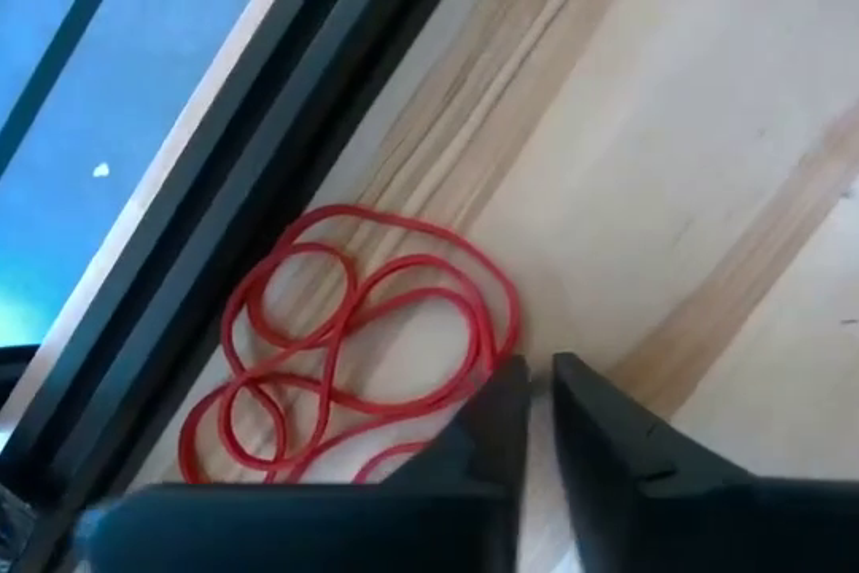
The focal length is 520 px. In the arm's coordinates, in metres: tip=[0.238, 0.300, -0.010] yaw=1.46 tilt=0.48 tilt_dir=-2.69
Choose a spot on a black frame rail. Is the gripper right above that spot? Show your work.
Black frame rail: at (225, 239)
Where the gripper would land: (544, 380)
Error right in the picture ≈ -0.064 m
Error up in the picture ≈ 0.030 m
Picture right, in the arm's axes = (cos(yaw), sin(yaw)) = (cos(1.46), sin(1.46)) = (0.111, 0.994)
Picture up, in the arm's axes = (-sin(yaw), cos(yaw)) = (-0.994, 0.111)
Move = error right * picture right + error up * picture up = -0.064 * (0.111, 0.994) + 0.030 * (-0.994, 0.111) = (-0.037, -0.060) m
Target = tip + move = (0.238, 0.300) + (-0.037, -0.060) = (0.201, 0.240) m
Length of the move = sqrt((-0.037)^2 + (-0.060)^2) = 0.070 m
Lined up (within 0.02 m)? 0.070 >= 0.02, so no
